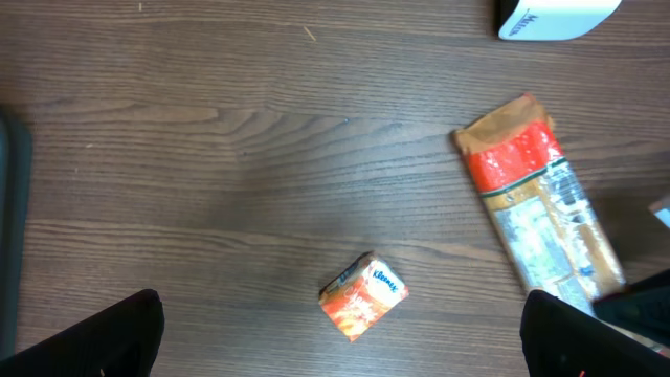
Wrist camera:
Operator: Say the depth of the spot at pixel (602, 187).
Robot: 35.3 centimetres
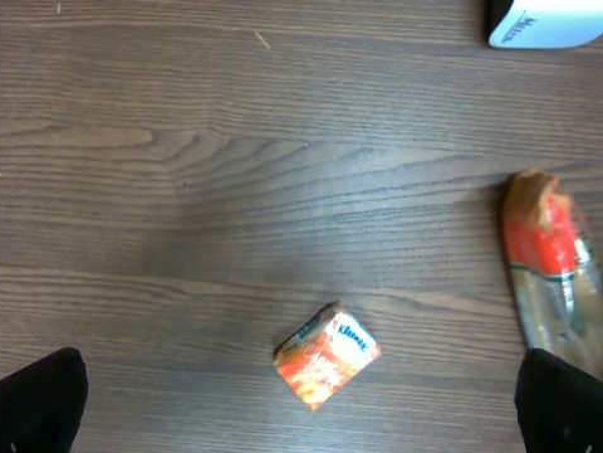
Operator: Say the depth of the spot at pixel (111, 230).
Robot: 34.4 centimetres
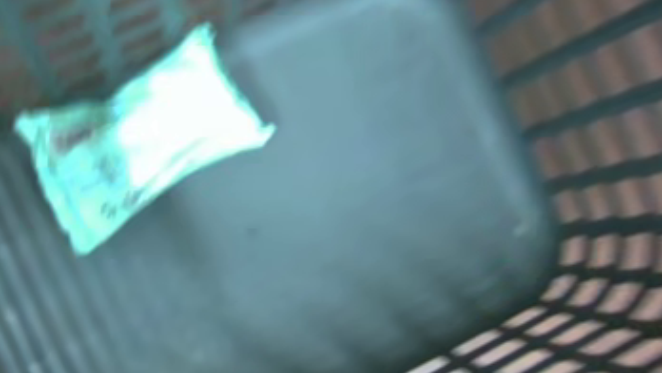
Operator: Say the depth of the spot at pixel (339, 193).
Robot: 39.1 centimetres
